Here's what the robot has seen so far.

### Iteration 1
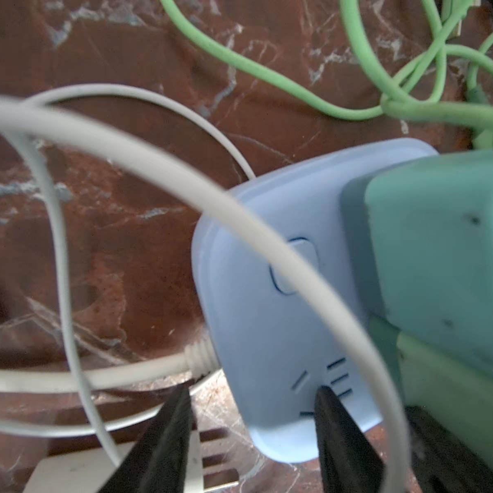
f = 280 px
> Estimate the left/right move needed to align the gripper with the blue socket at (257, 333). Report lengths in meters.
Compared with the fingertips, the blue socket at (257, 333) sits off to the side by 0.002 metres right.

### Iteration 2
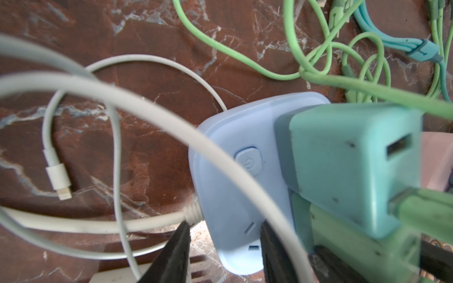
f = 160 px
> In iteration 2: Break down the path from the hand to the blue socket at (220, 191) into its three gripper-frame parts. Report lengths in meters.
Your fingertips get to the blue socket at (220, 191) if you move the hand 0.002 metres left, 0.027 metres up and 0.003 metres forward.
